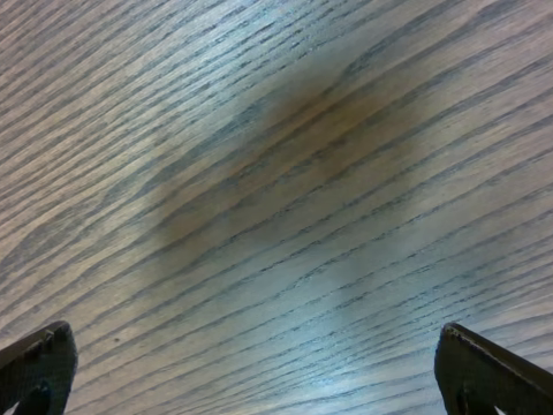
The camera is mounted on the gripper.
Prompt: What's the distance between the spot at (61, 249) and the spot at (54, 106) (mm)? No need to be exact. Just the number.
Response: 62

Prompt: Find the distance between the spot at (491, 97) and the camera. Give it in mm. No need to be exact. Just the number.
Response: 131

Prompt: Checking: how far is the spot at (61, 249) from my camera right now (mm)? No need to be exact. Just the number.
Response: 159

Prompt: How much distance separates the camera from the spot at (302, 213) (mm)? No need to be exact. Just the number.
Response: 147

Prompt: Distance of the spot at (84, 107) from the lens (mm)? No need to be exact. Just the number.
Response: 139

